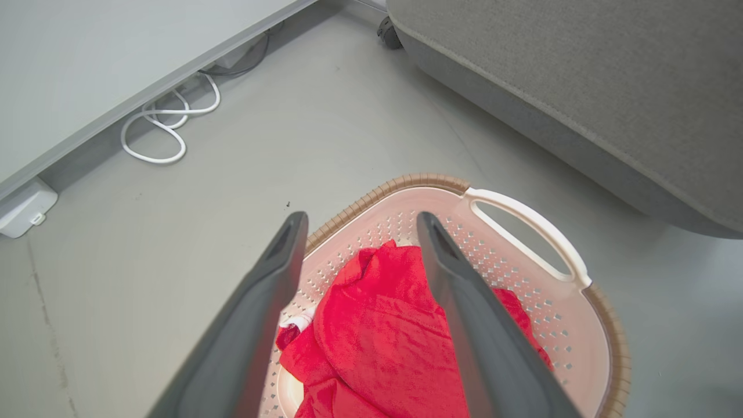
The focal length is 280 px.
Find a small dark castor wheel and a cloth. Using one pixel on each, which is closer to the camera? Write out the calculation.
Small dark castor wheel: pixel (385, 32), depth: about 57.0 cm
Cloth: pixel (370, 359), depth: about 24.9 cm
Compare the depths: 24.9 < 57.0
Answer: cloth
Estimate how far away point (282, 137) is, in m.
0.492
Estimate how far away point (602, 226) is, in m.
0.387
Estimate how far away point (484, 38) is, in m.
0.332
